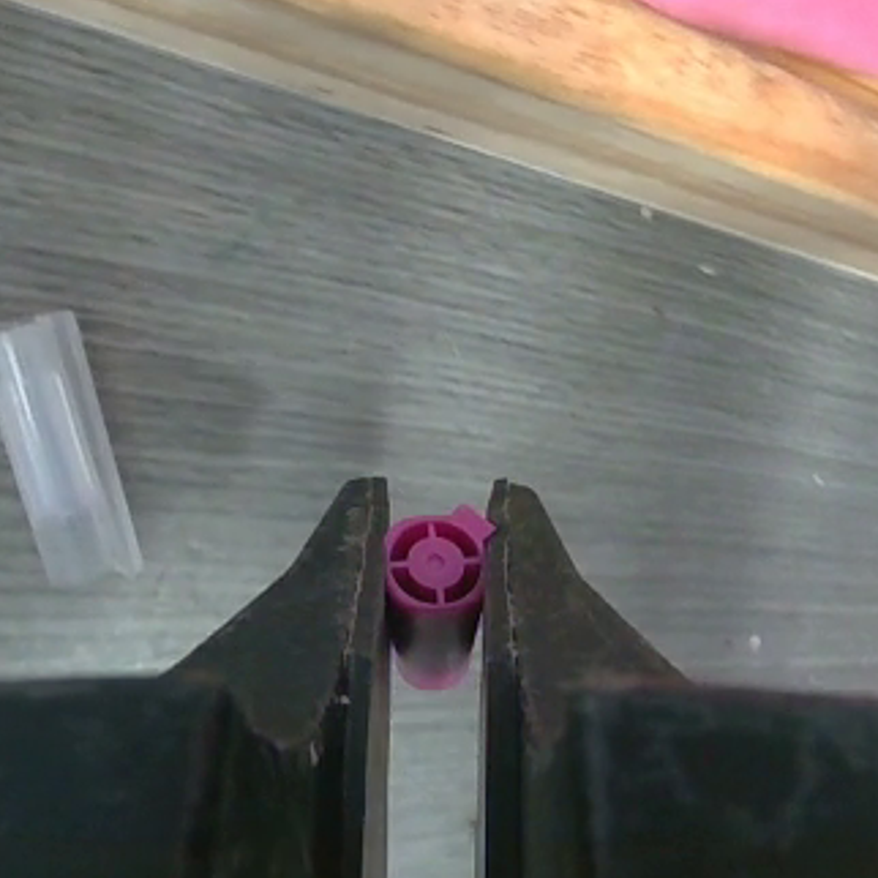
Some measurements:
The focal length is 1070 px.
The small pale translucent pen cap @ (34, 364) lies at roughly 6.1 in from the camera.
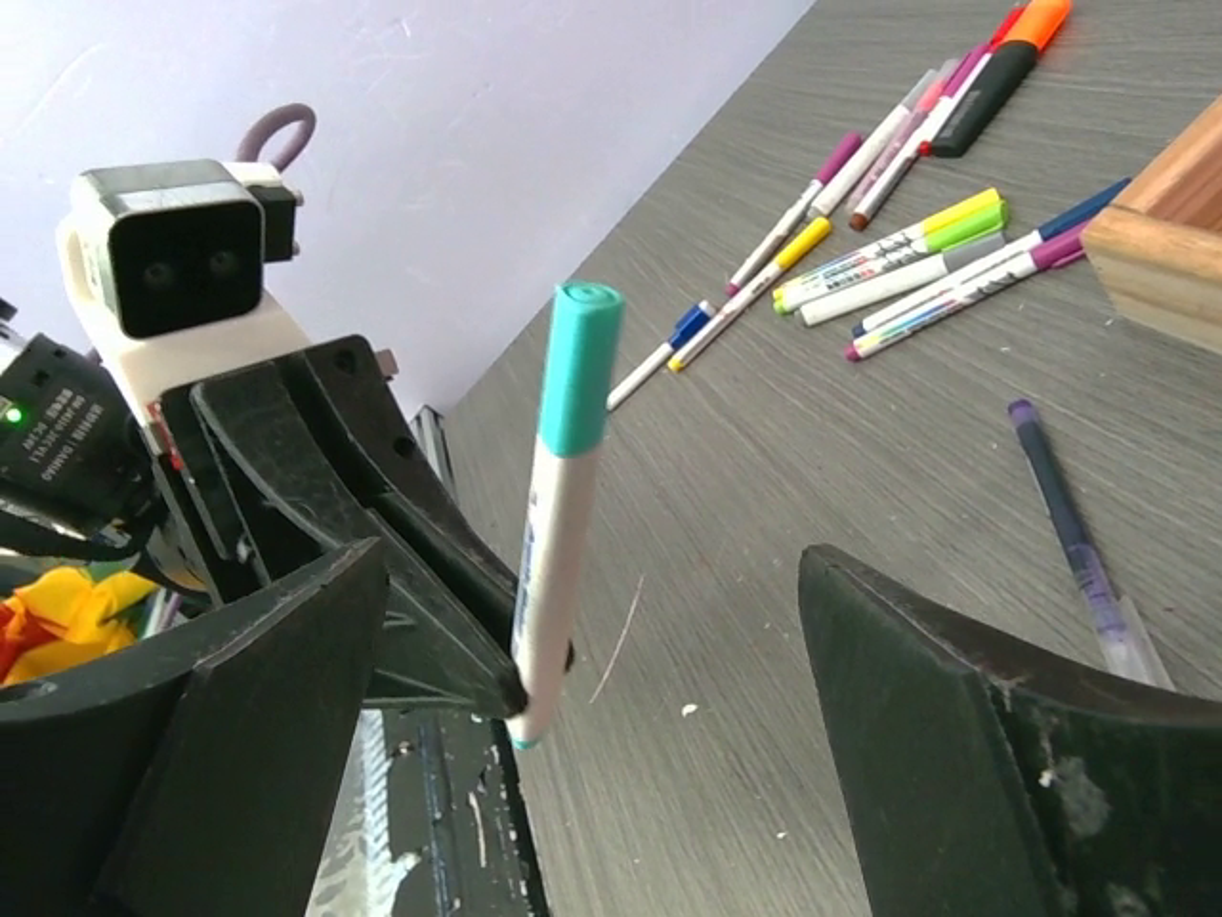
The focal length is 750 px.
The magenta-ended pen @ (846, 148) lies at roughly 20.5 in from the camera.
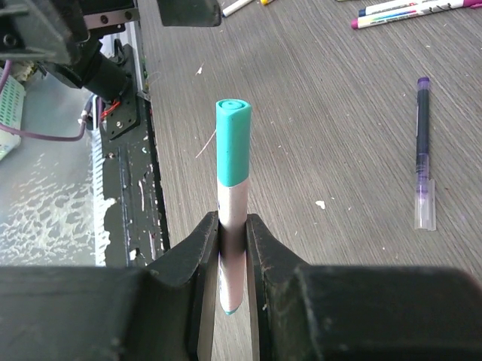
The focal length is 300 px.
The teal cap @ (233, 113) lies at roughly 3.8 in from the camera.
